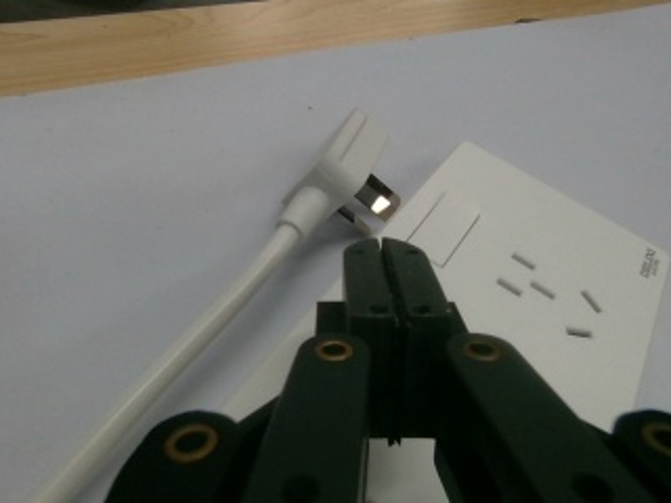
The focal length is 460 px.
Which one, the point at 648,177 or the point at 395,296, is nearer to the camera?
the point at 395,296

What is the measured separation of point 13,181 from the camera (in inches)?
6.41

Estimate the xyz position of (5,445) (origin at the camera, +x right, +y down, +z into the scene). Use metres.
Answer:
(-0.084, 0.049, 0.114)

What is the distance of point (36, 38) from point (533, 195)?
26.6 cm

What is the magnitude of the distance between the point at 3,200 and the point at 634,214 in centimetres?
25.6

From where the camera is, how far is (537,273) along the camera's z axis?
143mm

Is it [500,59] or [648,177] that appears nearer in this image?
[648,177]

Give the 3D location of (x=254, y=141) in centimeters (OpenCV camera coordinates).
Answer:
(-3.5, -4.7, 19.5)

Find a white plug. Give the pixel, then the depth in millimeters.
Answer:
[344,166], 146 millimeters

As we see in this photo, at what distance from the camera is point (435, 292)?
0.282ft

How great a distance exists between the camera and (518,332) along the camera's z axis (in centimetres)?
12.9

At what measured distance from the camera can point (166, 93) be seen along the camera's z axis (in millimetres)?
204

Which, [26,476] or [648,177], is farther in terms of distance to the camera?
[648,177]

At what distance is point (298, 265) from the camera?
6.36 inches

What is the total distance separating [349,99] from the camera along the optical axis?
0.731 feet

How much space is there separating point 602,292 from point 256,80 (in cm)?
17.4

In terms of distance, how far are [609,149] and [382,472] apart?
21.9 cm

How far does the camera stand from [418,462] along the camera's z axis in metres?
0.09

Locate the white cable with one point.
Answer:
(204,336)
